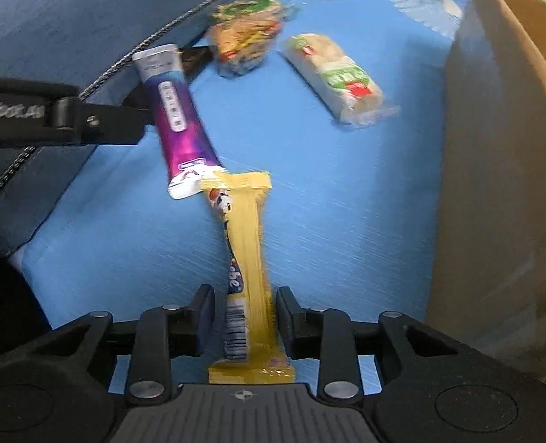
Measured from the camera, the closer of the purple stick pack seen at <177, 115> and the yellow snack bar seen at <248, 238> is the yellow snack bar.
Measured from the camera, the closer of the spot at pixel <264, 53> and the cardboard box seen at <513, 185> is the cardboard box seen at <513, 185>.
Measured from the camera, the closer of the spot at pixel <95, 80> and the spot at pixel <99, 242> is the spot at pixel <99, 242>.
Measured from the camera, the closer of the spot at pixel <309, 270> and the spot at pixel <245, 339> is the spot at pixel <245, 339>.
